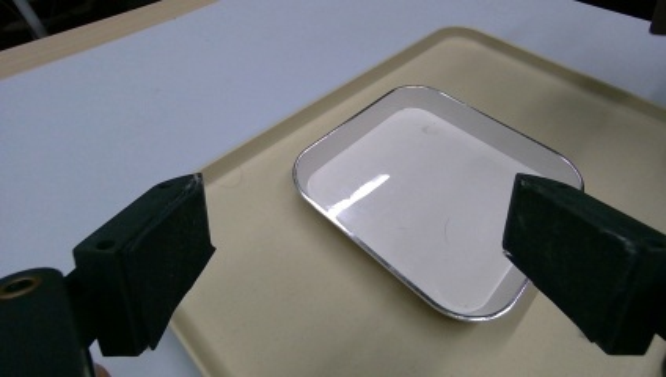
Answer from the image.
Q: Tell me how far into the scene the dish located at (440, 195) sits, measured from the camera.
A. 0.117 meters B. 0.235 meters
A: B
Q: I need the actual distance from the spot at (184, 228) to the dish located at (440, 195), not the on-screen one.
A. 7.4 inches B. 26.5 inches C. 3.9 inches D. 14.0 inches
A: A
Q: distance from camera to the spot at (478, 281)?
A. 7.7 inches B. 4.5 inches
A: A
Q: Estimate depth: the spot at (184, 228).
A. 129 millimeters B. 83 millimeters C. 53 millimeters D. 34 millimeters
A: B
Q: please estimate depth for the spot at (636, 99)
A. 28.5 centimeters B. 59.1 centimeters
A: A
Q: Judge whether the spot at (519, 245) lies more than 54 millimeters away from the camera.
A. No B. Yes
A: B
